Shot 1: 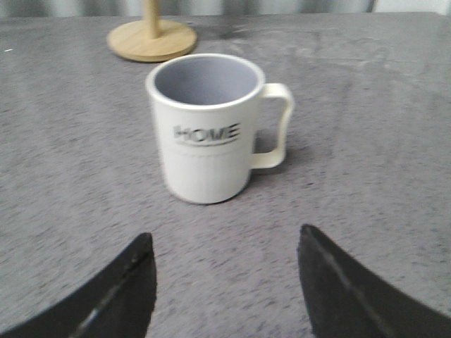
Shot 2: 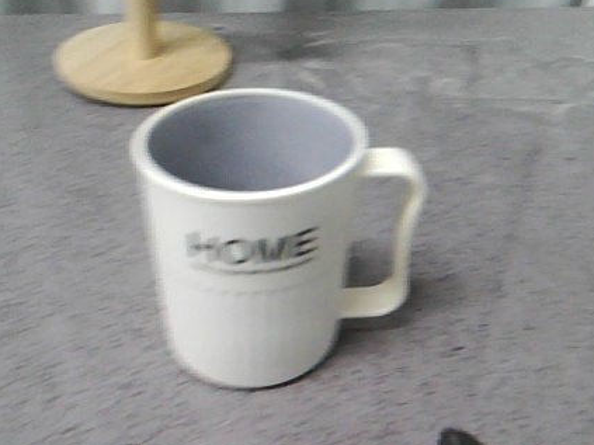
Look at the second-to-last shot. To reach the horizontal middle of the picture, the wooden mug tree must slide right.
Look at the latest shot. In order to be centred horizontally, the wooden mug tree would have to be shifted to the right.
